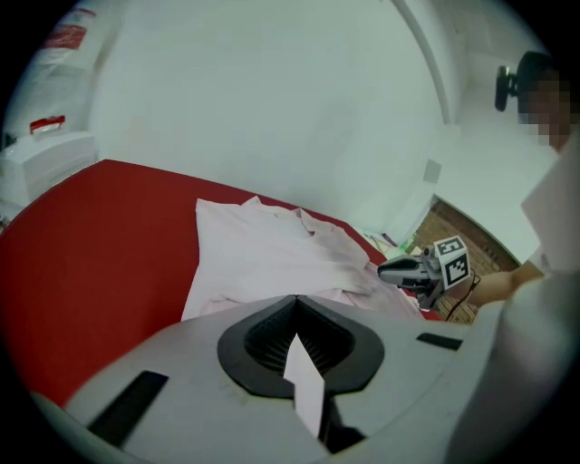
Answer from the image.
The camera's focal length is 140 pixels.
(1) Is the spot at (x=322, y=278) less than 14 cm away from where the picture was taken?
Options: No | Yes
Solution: No
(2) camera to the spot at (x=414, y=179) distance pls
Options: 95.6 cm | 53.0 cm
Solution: 95.6 cm
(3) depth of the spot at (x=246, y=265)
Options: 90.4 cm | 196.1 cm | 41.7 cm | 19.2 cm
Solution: 19.2 cm
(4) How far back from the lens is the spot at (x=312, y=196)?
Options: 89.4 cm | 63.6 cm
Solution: 63.6 cm
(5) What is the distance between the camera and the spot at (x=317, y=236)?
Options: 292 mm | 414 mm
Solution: 414 mm
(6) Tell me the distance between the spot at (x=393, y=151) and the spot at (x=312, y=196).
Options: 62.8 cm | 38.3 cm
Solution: 62.8 cm
